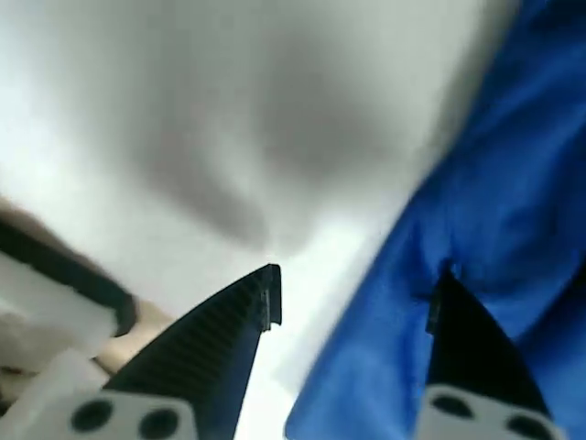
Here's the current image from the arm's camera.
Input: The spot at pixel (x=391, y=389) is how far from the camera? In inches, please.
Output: 6.2 in
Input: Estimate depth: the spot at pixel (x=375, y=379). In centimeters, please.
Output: 15.7 cm
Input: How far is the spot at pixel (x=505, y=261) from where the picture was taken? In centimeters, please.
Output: 12.2 cm
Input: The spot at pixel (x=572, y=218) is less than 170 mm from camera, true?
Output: yes
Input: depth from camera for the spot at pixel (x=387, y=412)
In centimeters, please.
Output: 16.4 cm
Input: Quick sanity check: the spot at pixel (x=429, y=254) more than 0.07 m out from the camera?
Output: yes
